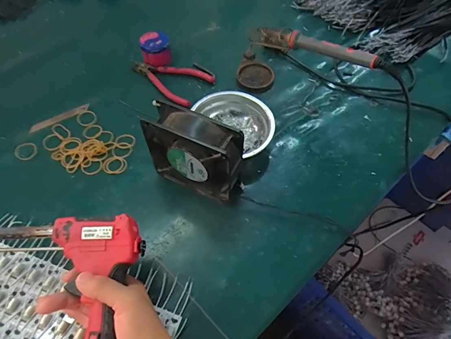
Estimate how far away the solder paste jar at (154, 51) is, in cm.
59.2
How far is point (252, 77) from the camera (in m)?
0.58
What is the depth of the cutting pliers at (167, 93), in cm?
58.5
